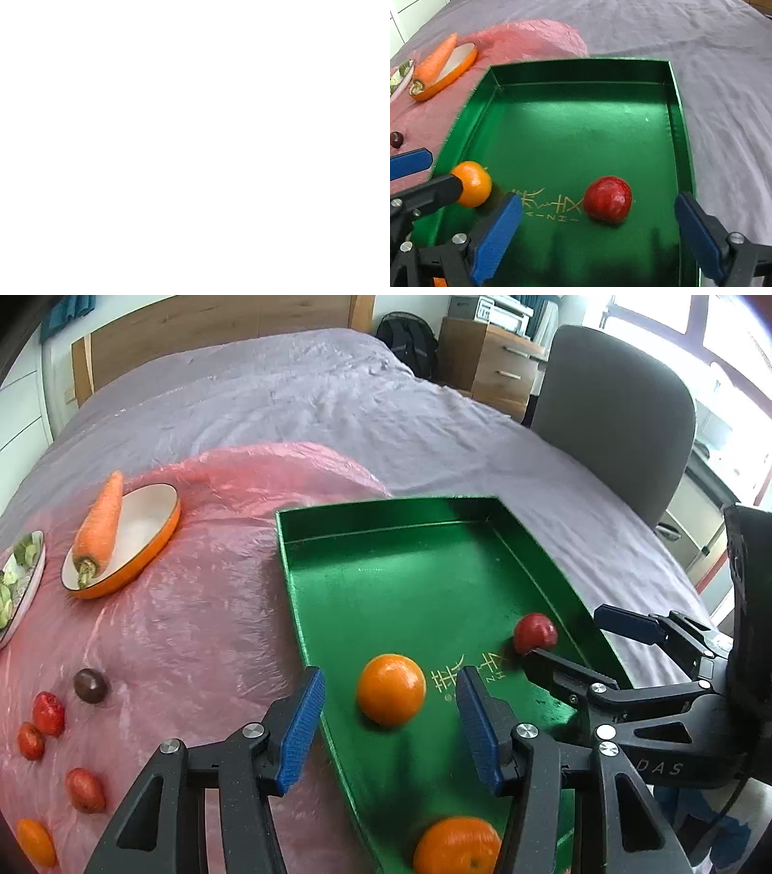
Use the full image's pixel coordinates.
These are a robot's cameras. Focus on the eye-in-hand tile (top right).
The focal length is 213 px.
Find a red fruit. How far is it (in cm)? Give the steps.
Location: (608, 199)
Opposite edges: (585, 191), (631, 206)
Span in the image = √((631 - 585)² + (206 - 191)²) = 48 px
Actual span ≈ 3.2 cm
Depth = focal length × actual span / span in the image = 213 × 3.2 / 48 = 14.2 cm
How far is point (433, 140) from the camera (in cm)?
20.0
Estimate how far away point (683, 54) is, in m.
0.261
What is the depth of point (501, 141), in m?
0.200
